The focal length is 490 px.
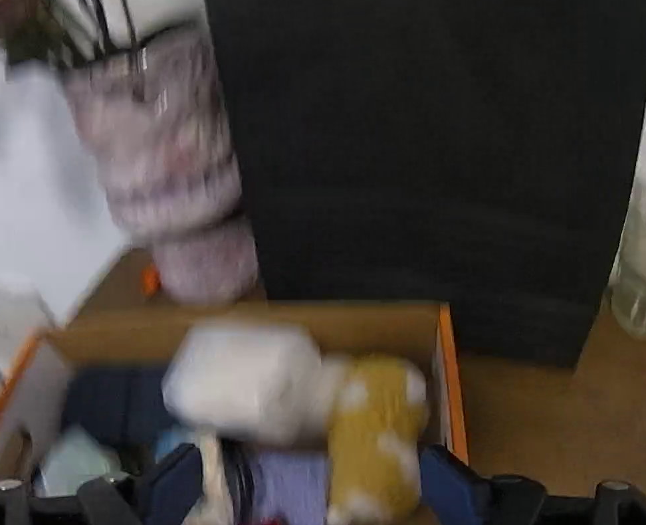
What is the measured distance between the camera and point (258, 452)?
0.960 ft

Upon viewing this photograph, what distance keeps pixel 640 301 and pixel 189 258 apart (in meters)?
0.378

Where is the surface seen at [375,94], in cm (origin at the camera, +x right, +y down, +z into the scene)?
(3.0, -9.7, 27.3)

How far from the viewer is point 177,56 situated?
1.007ft

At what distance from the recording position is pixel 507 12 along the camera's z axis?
21.3 cm

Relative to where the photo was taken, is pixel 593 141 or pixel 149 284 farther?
pixel 149 284

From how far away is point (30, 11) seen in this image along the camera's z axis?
0.231 meters

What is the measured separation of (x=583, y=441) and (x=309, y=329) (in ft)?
0.680

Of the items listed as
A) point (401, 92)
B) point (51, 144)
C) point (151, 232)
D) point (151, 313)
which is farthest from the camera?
point (51, 144)

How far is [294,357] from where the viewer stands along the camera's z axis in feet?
0.910

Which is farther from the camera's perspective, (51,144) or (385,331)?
(51,144)

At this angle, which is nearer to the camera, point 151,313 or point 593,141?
point 593,141

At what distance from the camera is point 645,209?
33.5cm

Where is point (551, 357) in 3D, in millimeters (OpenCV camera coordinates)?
(169, 65, 333)

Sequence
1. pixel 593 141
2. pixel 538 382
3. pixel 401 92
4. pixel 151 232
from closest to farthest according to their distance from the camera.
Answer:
1. pixel 593 141
2. pixel 401 92
3. pixel 538 382
4. pixel 151 232

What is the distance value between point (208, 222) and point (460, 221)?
19.4 centimetres

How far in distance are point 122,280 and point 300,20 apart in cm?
35.2

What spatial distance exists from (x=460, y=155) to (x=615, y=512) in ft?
0.762

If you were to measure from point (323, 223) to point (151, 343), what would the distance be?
0.505 feet

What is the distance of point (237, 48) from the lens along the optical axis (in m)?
0.277

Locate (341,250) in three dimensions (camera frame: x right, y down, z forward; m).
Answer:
(0.013, -0.009, 0.351)

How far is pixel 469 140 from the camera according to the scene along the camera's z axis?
266mm

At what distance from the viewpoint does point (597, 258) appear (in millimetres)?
268
